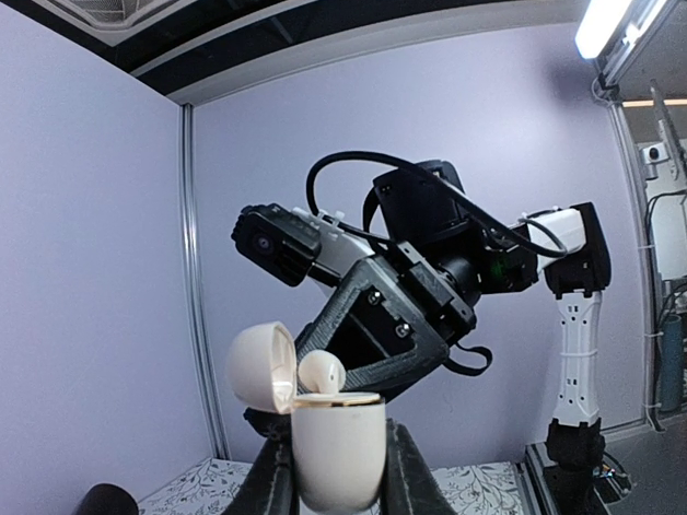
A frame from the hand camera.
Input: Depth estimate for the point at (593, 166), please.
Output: Approximately 63.7 centimeters
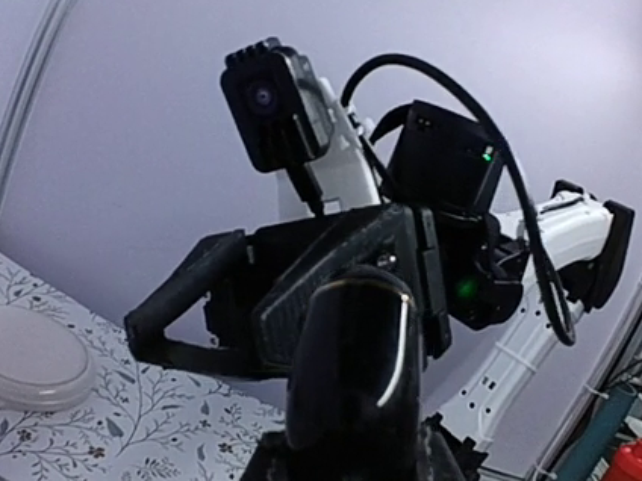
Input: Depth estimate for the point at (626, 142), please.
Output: Approximately 65.7 centimeters
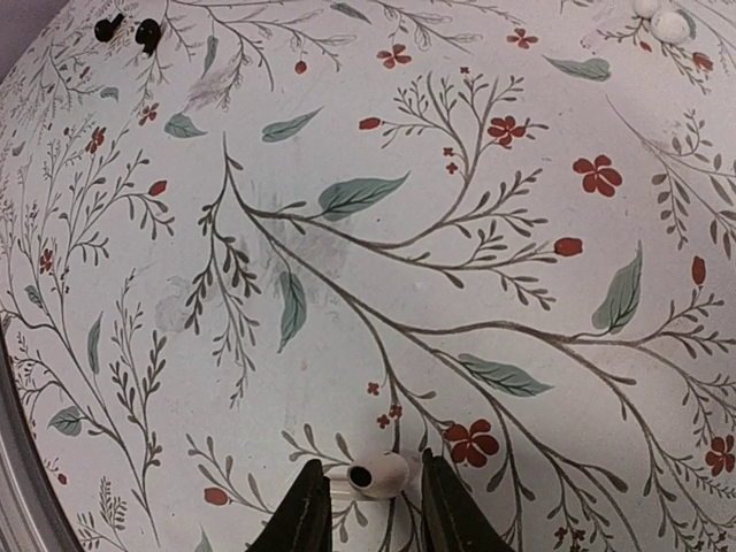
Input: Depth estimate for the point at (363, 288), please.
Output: Approximately 12.4 centimeters
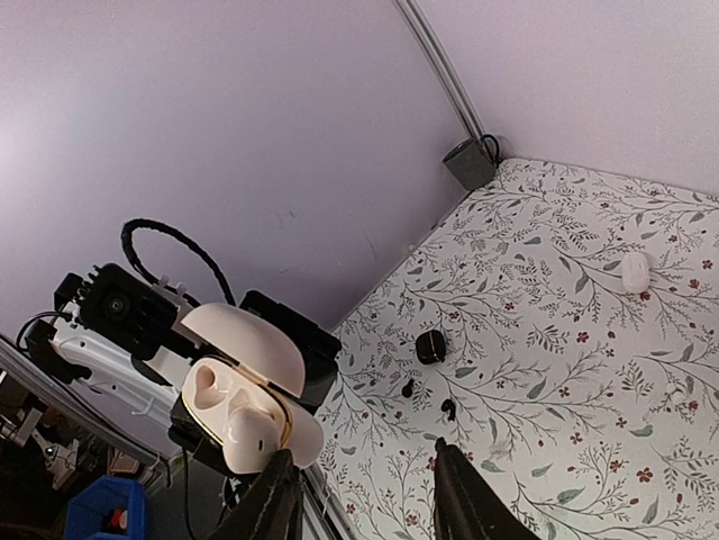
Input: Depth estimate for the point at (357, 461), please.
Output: Approximately 49.3 centimeters
